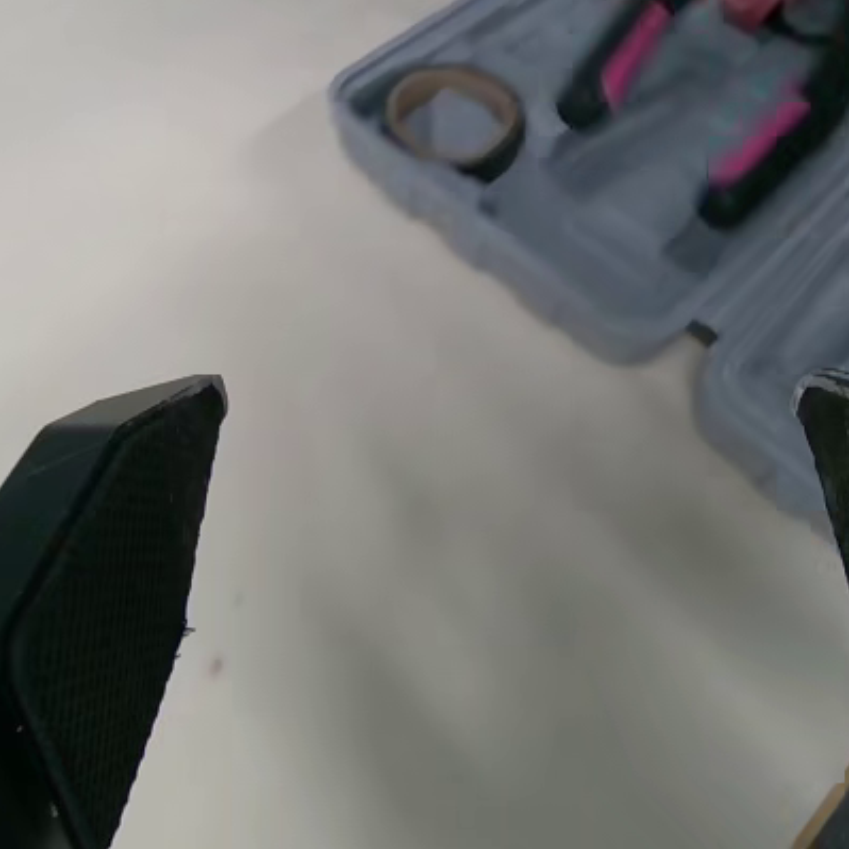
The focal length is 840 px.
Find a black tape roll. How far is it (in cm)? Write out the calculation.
Location: (415, 90)
Endpoints: (389, 90), (523, 141)
Apparent size = √((523 - 389)² + (141 - 90)²) = 143 px
Real size ≈ 4.2 cm
Depth = focal length × real size / apparent size = 840 × 4.2 / 143 = 24.7 cm
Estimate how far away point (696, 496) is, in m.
0.196
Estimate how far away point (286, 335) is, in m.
0.212
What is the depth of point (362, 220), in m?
0.234
